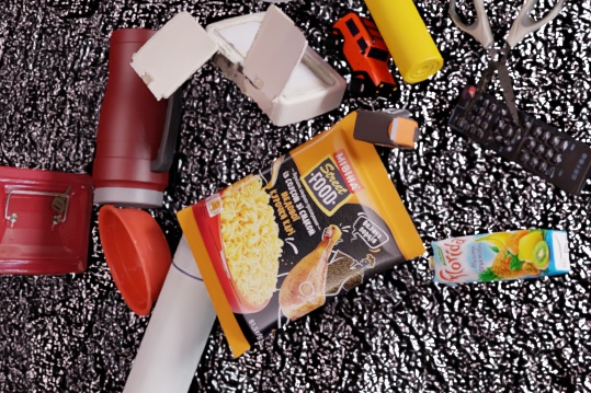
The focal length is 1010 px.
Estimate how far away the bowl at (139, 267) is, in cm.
112.2
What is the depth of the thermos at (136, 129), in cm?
115.5
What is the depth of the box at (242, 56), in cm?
99.9
